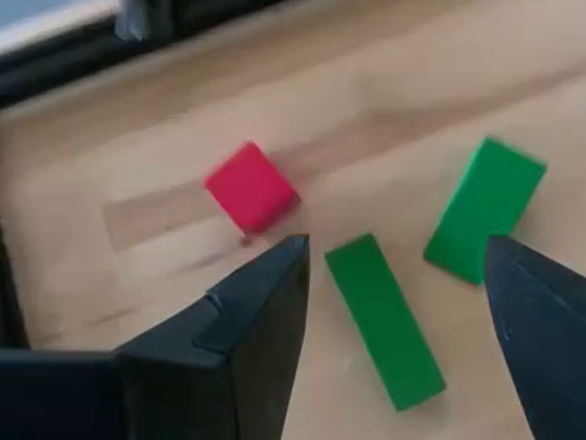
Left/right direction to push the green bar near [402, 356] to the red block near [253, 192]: left.
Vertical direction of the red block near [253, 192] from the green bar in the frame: up
